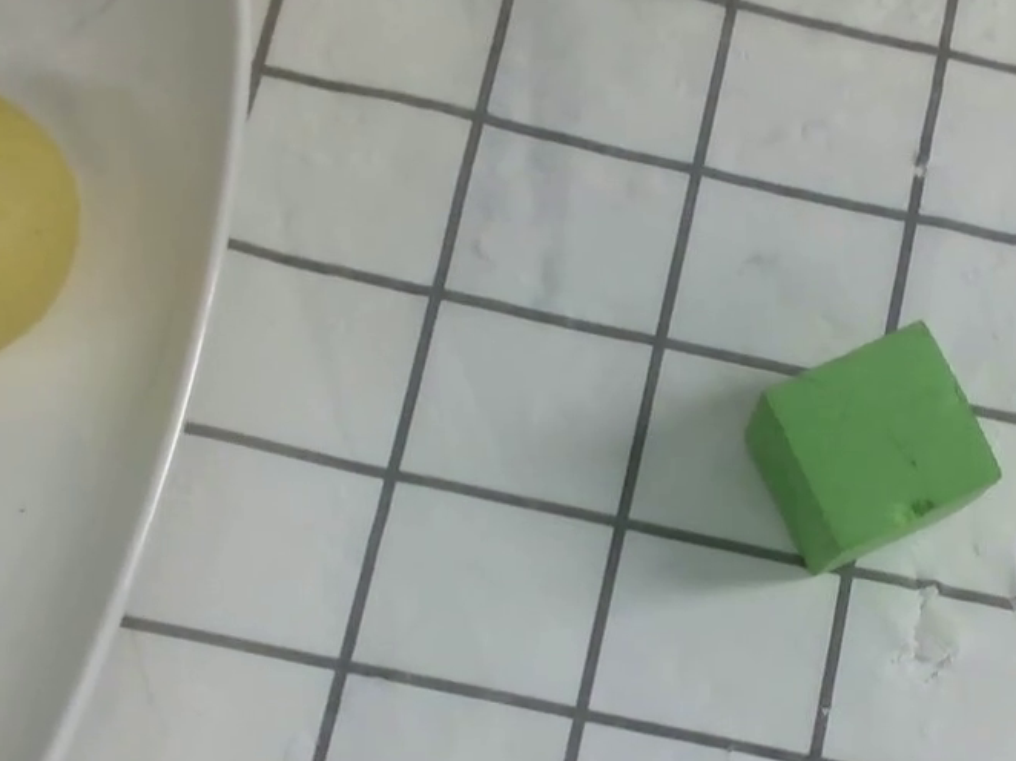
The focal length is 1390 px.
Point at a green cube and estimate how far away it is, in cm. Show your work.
Pixel: (867, 444)
Edge pixels: (828, 362), (909, 531)
Span in pixels = sqrt((909 - 828)^2 + (531 - 362)^2) = 187 px
Actual span: about 3.5 cm
Depth = focal length * actual span / span in pixels = 1390 * 3.5 / 187 = 26.0 cm
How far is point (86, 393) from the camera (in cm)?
27.9
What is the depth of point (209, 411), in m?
0.29
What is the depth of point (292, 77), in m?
0.30
